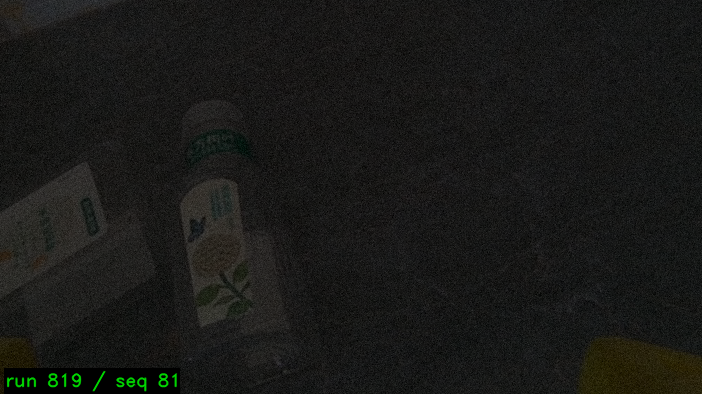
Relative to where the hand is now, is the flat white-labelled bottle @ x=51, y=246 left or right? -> Left.
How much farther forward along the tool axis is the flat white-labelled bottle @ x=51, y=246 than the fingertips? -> 7.0 inches.
